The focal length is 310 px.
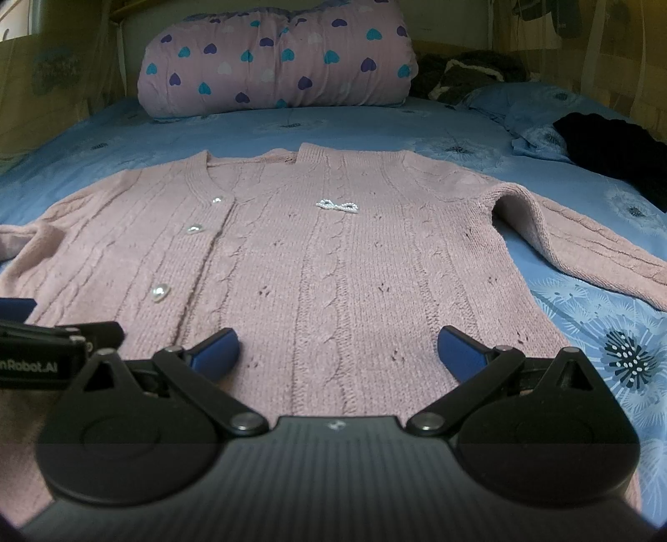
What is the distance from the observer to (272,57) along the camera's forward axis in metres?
0.710

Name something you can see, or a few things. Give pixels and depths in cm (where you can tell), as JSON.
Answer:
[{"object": "blue flowered sheet", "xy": [616, 333]}, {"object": "blue pillow", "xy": [522, 104], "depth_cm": 63.9}]

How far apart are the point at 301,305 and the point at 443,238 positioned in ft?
0.387

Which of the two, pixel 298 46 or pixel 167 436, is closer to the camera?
pixel 167 436

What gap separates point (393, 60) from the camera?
2.341 ft

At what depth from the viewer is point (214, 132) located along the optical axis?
0.613 metres

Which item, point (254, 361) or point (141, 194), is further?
point (141, 194)

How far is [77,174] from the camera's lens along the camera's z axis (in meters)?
0.457

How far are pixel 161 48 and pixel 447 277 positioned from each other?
3.384 ft

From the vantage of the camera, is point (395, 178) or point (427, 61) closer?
point (395, 178)

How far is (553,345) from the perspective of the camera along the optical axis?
12.3 cm

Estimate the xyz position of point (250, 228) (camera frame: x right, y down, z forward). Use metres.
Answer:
(-0.069, -0.024, 0.240)

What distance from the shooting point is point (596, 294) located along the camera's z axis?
165 mm

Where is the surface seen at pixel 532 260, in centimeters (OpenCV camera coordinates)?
(14.8, 0.2, 20.3)

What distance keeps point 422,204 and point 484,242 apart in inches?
3.23

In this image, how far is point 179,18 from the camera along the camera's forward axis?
1033mm

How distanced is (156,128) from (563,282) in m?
1.008

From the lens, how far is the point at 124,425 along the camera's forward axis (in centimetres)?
4.5
